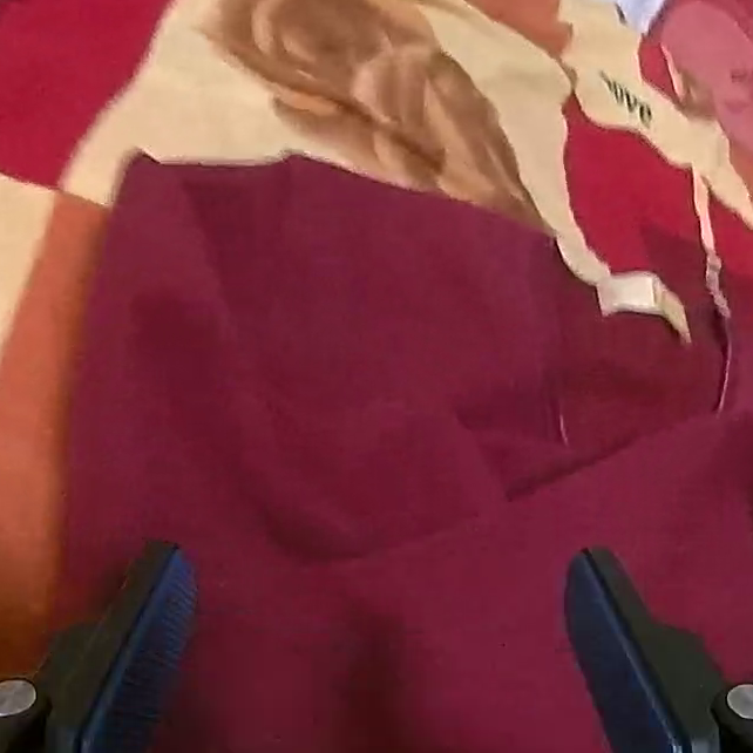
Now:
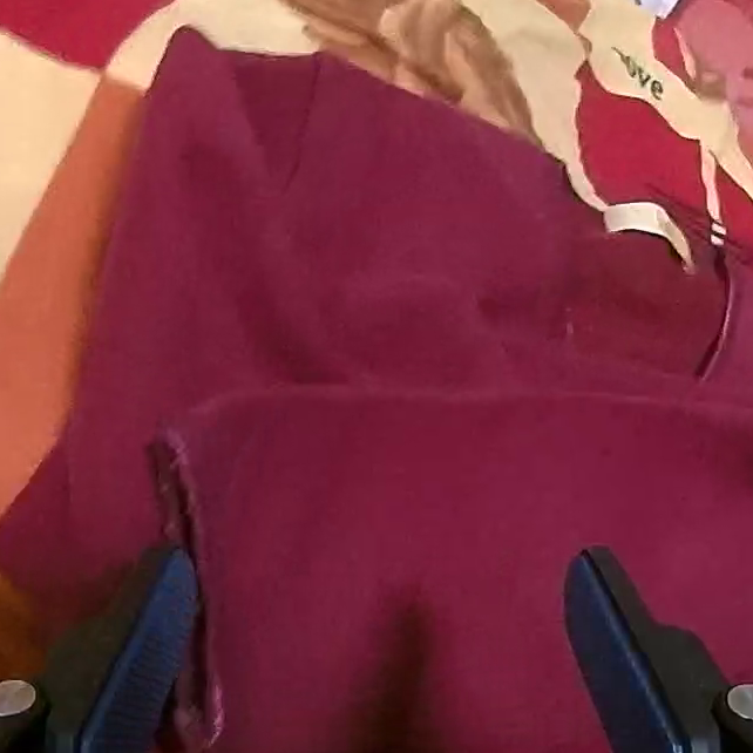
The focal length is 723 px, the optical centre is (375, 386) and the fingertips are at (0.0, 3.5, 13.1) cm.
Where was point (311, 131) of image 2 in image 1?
[280, 249]
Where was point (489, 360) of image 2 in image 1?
[481, 491]
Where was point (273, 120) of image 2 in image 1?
[241, 239]
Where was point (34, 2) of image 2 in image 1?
out of view
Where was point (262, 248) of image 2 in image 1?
[232, 400]
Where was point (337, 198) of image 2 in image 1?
[311, 320]
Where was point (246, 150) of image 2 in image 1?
[213, 297]
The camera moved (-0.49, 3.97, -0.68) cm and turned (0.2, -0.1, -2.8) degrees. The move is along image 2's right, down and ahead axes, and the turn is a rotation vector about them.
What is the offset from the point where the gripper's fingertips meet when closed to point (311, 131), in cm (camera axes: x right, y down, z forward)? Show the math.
In image 1: (280, 249)
Lens distortion: too large to triangulate
Depth ≈ 22.1 cm
Right of the camera ≈ -2.1 cm
Down from the camera ≈ -8.2 cm
Offset = (right, down, depth) − fingertips = (-2.1, -8.2, 22.1) − (0.0, 3.5, 13.1) = (-2.1, -11.7, 9.0) cm
Between the fingers? no
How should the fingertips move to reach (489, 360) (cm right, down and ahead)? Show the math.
In image 1: (481, 491)
Lens distortion: small
Corrected for the turn = (481, 491) rotated by (-0.2, 0.1, 2.8) degrees = (477, 499)
Disparity in y = 499 − 360 = 139 px
Pixels from centre = 499 − 386 = 113 px
Depth = (focal length × move down − pixels from centre × move ahead) ÷ disparity = (723 × 3.97 − 113 × (-0.68)) ÷ 139 = (2870.31 − (-76.84)) ÷ 139 = 2947.15 ÷ 139 = 21.2 cm
Right of the camera = (x − centre x) × depth ÷ focal length = (489 − 375) × 21.2 ÷ 723 = 3.3 cm
Down from the camera = (y − centre y) × depth ÷ focal length = (360 − 386) × 21.2 ÷ 723 = -0.8 cm
Offset = (right, down, depth) − fingertips = (3.3, -0.8, 21.2) − (0.0, 3.5, 13.1) = (3.3, -4.3, 8.1) cm
Between the fingers? no
